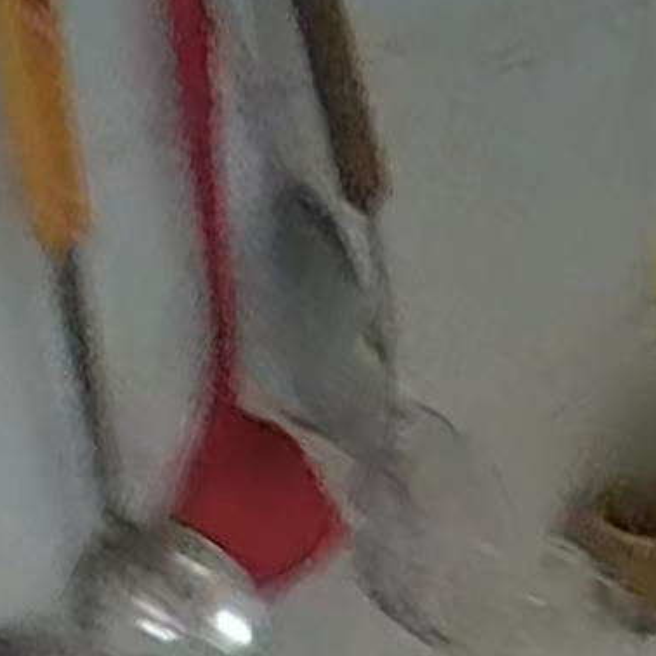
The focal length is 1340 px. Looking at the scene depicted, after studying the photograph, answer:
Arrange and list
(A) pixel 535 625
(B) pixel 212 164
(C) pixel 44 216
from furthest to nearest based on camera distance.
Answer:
(A) pixel 535 625 → (B) pixel 212 164 → (C) pixel 44 216

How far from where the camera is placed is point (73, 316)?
585mm

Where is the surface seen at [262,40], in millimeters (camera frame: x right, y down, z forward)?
(-30, -134, 642)

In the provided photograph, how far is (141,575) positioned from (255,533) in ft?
0.349

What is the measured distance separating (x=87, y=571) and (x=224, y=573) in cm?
6.8

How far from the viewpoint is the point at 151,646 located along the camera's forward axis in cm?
61.6

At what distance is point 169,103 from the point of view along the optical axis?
2.009 ft

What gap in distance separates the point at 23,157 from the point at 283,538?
26.4 cm

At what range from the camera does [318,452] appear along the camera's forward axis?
696mm

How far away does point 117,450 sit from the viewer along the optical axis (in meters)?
0.621

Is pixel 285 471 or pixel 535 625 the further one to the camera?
pixel 535 625

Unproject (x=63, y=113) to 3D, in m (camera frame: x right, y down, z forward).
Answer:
(-0.106, -0.085, 0.548)

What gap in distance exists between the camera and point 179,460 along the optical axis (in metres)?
0.665

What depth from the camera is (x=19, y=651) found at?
58.1 cm

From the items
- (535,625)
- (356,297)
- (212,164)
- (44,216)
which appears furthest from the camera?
(535,625)

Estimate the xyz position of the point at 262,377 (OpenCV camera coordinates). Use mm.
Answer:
(-33, 25, 680)

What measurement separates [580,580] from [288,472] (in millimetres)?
262

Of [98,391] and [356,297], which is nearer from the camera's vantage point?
[98,391]

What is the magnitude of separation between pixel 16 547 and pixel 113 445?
0.219ft

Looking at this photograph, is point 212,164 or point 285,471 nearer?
point 212,164

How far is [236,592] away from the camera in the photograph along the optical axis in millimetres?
639

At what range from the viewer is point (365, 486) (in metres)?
0.727

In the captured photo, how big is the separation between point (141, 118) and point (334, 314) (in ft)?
0.471
